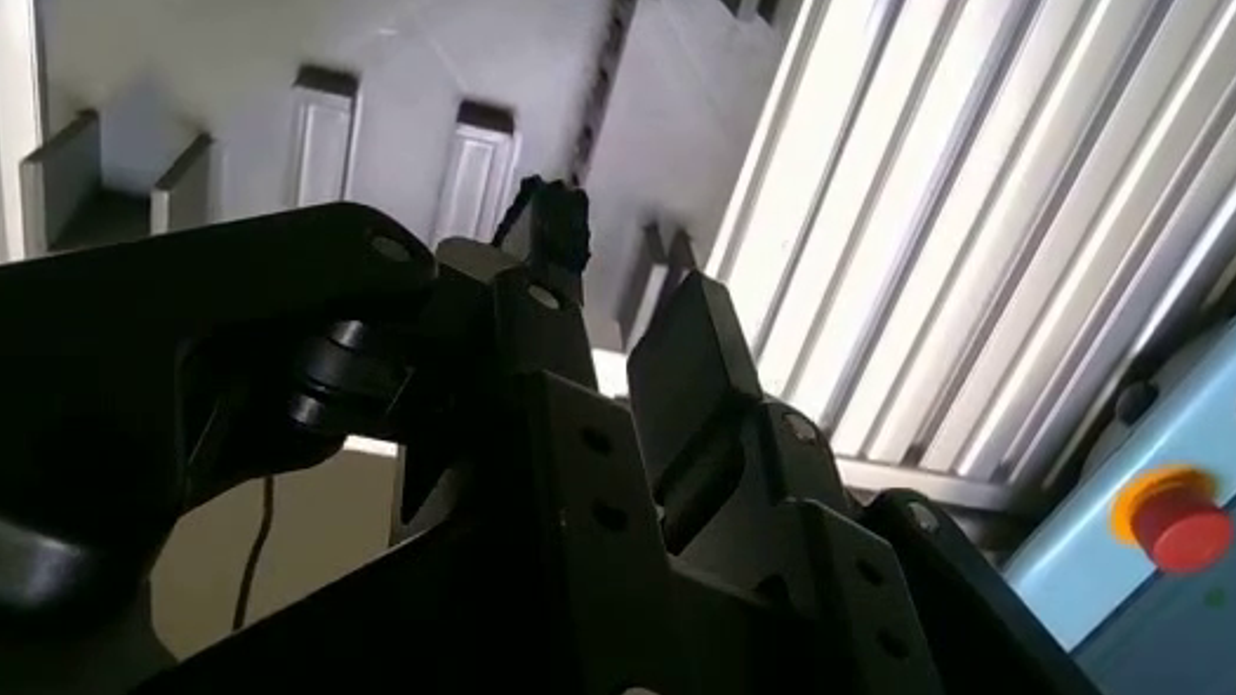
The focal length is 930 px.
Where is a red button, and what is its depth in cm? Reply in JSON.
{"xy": [1183, 528], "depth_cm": 31.1}
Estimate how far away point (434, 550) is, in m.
0.080
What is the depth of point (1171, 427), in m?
0.315
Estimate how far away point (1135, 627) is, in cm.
37.0
